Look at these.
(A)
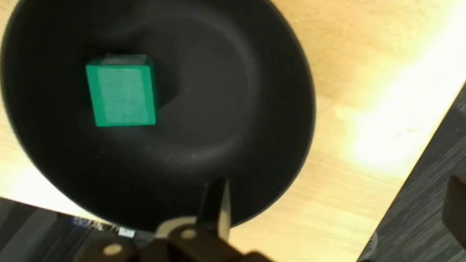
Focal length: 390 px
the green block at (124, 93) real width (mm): 39
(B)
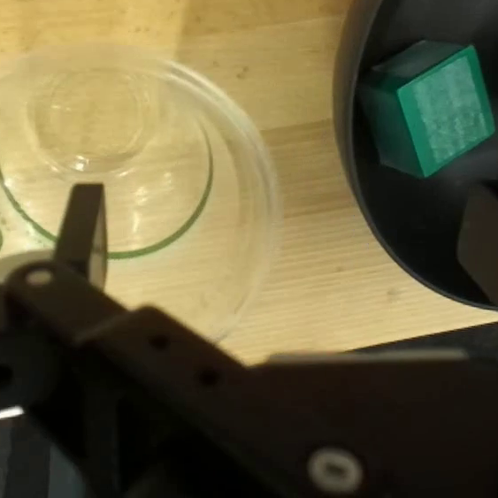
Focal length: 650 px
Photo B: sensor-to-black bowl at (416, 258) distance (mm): 239
